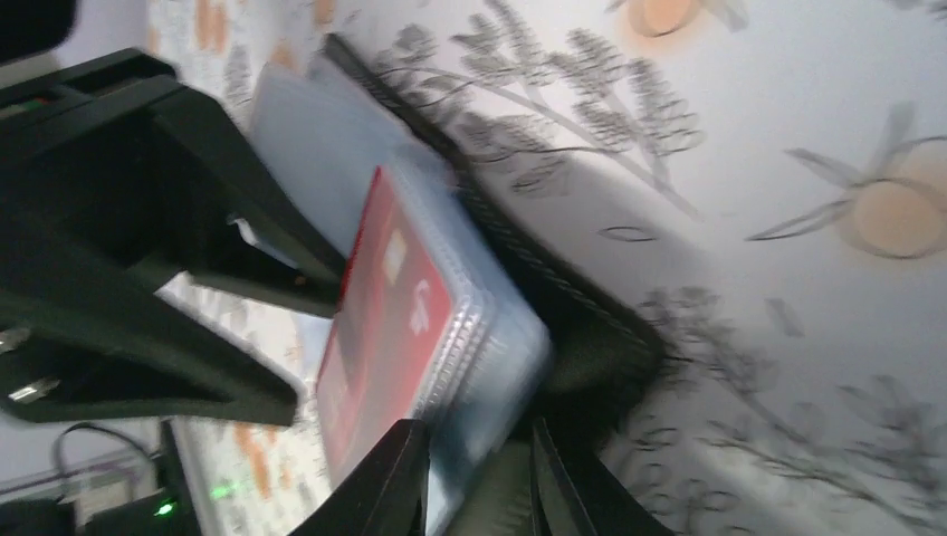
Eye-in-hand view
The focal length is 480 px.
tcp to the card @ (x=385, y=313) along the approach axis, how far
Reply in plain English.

The fingertips would draw even with the card @ (x=385, y=313) after a forward move of 2.2 centimetres.

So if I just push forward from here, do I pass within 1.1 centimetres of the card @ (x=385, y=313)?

No.

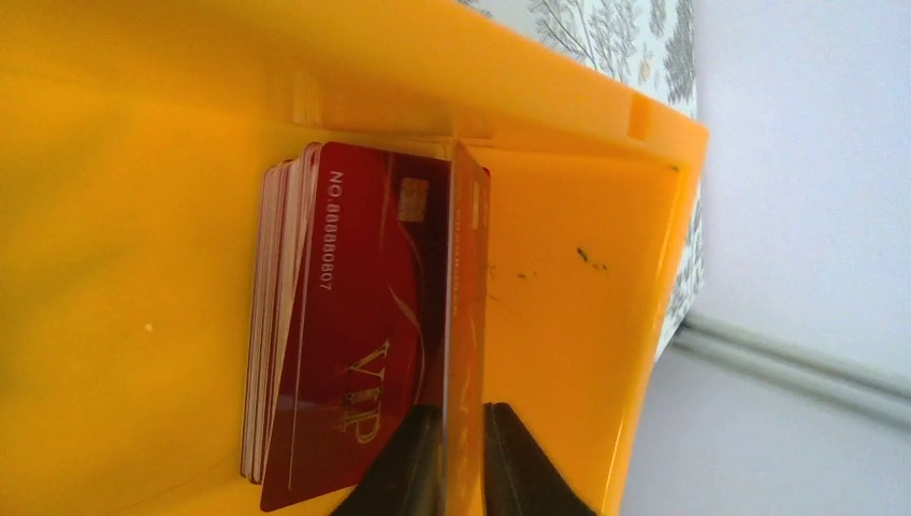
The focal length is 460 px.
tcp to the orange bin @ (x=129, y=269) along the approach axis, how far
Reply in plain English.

The fingertips would draw even with the orange bin @ (x=129, y=269) after a forward move of 1.4 centimetres.

